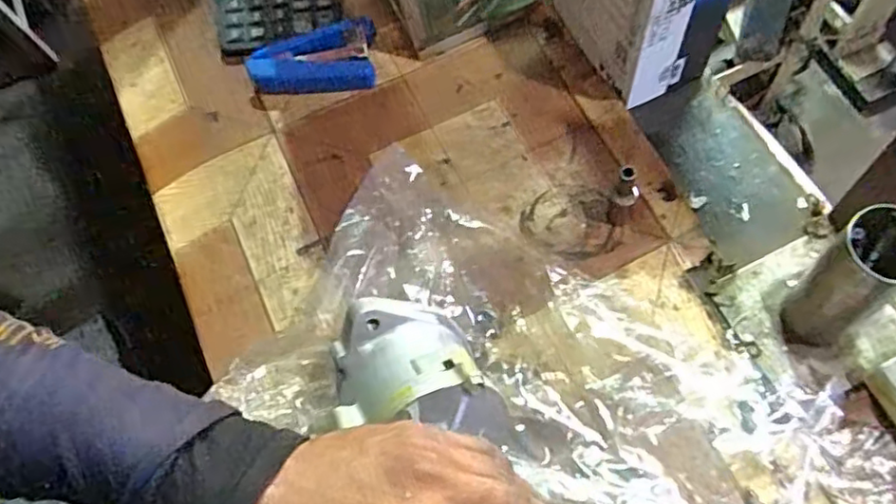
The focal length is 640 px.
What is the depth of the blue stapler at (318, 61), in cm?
58.2
